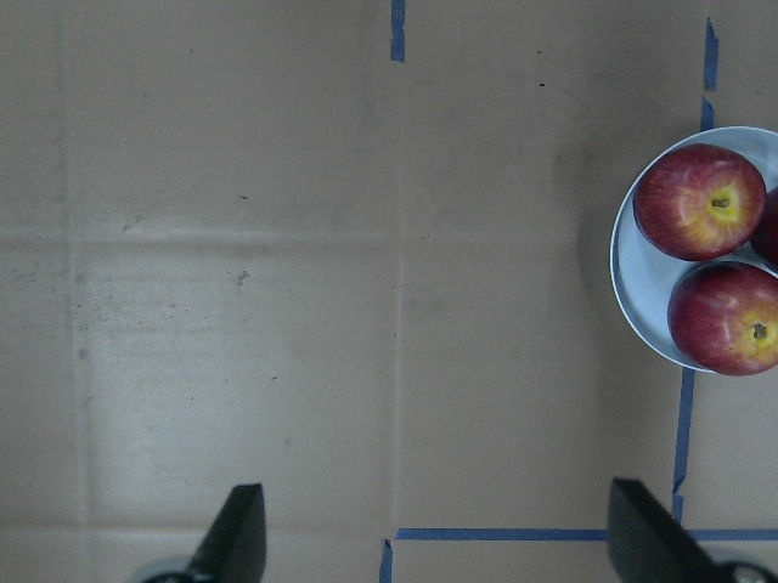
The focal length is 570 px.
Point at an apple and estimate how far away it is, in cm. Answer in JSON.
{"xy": [700, 197], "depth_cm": 35.9}
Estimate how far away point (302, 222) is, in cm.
43.2
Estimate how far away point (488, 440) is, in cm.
45.2
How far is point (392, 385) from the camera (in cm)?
44.6
